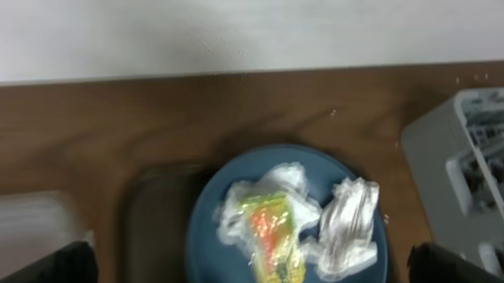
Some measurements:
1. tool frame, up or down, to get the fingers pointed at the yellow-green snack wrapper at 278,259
down
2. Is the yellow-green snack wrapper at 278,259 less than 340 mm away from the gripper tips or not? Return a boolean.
true
